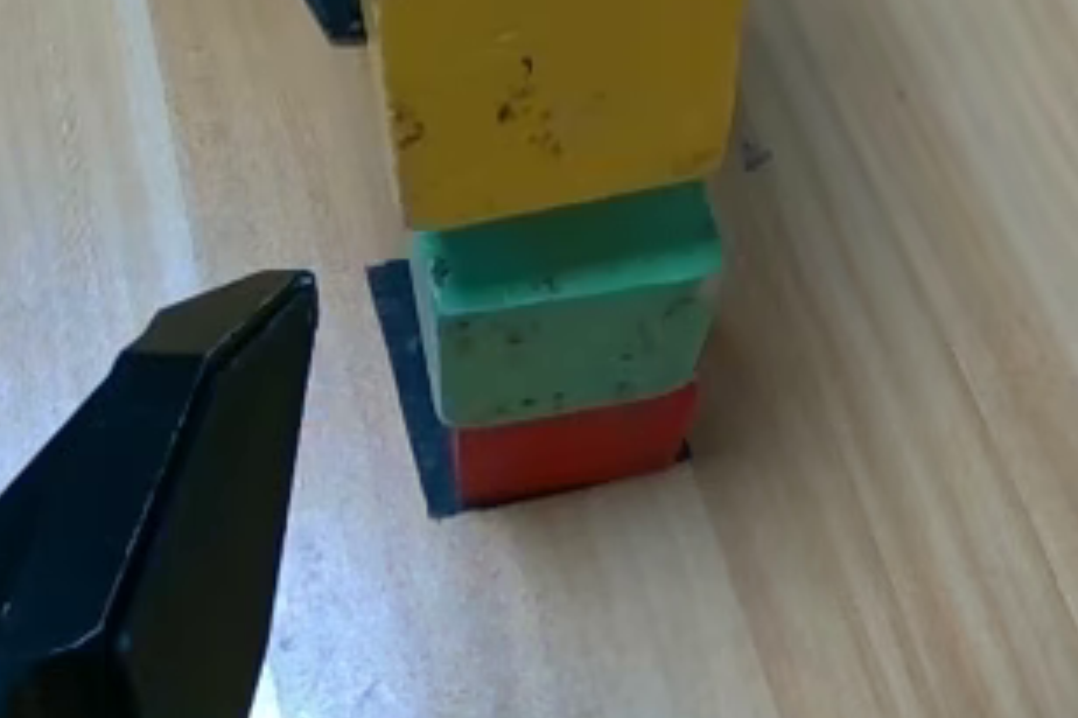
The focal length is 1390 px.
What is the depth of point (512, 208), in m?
0.174
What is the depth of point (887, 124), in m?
0.290
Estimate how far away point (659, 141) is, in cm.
17.2
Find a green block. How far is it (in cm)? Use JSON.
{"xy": [575, 309], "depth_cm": 19.0}
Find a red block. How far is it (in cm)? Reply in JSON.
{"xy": [582, 450], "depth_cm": 23.2}
